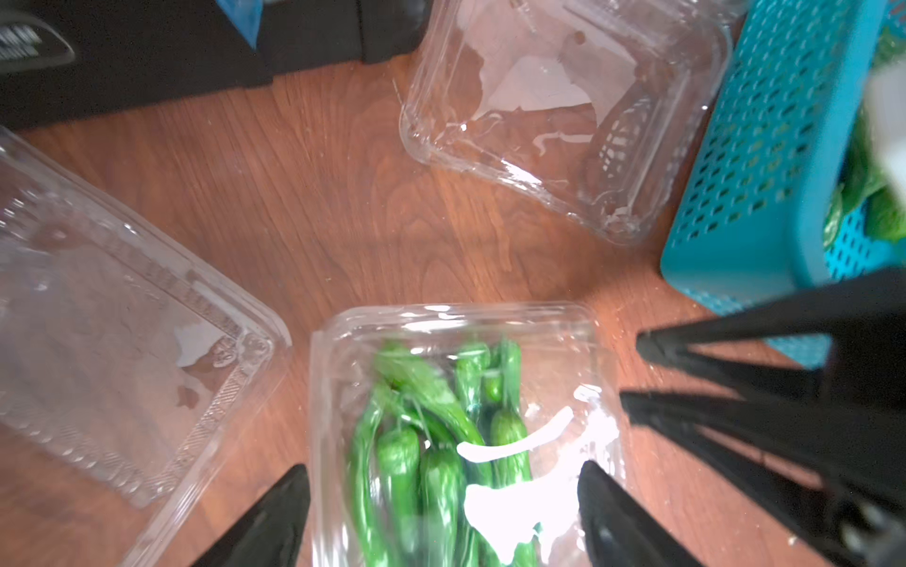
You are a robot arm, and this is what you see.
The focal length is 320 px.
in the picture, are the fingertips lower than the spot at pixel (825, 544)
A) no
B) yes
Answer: A
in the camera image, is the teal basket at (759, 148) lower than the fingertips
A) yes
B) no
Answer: B
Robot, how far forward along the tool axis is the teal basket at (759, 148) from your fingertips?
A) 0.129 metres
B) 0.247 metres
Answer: A
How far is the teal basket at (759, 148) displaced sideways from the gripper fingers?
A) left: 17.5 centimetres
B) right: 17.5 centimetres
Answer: B
